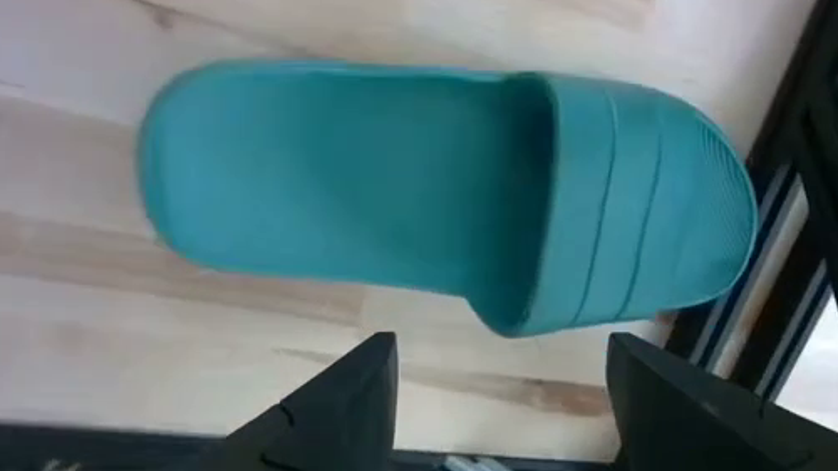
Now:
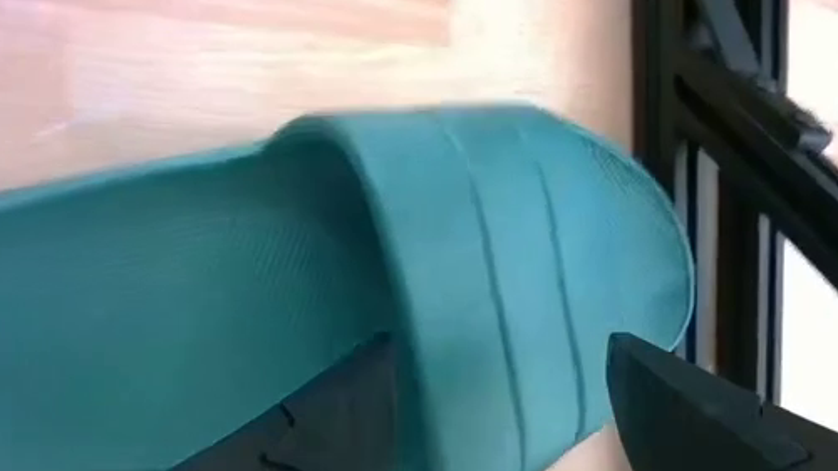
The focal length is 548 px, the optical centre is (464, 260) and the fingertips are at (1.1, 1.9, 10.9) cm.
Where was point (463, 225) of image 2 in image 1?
[600, 160]
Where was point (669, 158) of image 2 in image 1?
[774, 166]
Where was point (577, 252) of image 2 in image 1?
[663, 204]
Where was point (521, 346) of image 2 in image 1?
[603, 244]
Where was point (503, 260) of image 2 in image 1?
[614, 190]
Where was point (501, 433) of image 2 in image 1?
[574, 286]
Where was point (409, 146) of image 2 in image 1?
[586, 104]
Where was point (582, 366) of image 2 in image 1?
[637, 274]
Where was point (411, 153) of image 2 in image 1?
[585, 108]
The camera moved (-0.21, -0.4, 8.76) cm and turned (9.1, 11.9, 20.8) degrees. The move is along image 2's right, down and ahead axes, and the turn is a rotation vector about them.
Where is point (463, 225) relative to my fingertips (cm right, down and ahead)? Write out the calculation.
Same point in image 1: (600, 160)
Lens distortion: small
With the camera's turn undone = (600, 160) rotated by (-9.1, -11.9, -20.8) degrees = (457, 228)
Parallax in x = 457 - 463 = -6 px, too small to triangulate
Estimated depth ≈ 11.4 cm
Right of the camera = (x - centre x) × depth / focal length = (463 - 464) × 11.4 / 548 = 0.0 cm
Down from the camera = (y - centre y) × depth / focal length = (225 - 260) × 11.4 / 548 = -0.7 cm
Offset = (right, down, depth) - fingertips = (0.0, -0.7, 11.4) - (1.1, 1.9, 10.9) = (-1.1, -2.6, 0.5) cm
Between the fingers? no
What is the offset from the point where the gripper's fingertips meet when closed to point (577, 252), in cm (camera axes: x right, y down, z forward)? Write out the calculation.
Same point in image 1: (663, 204)
Lens distortion: small
With the camera's turn undone = (663, 204) rotated by (-9.1, -11.9, -20.8) degrees = (527, 247)
Parallax in x = 527 - 577 = -50 px
Pixels from centre = 527 - 464 = 63 px
Depth = (focal length × move right - pixels from centre × move ahead) / parallax = (548 × (-0.21) - 63 × 8.76) / (-50) = (-115.08 - 551.88) / (-50) = -666.96 / (-50) = 13.3 cm
Right of the camera = (x - centre x) × depth / focal length = (577 - 464) × 13.3 / 548 = 2.7 cm
Down from the camera = (y - centre y) × depth / focal length = (252 - 260) × 13.3 / 548 = -0.2 cm
Offset = (right, down, depth) - fingertips = (2.7, -0.2, 13.3) - (1.1, 1.9, 10.9) = (1.6, -2.1, 2.4) cm
Between the fingers? no
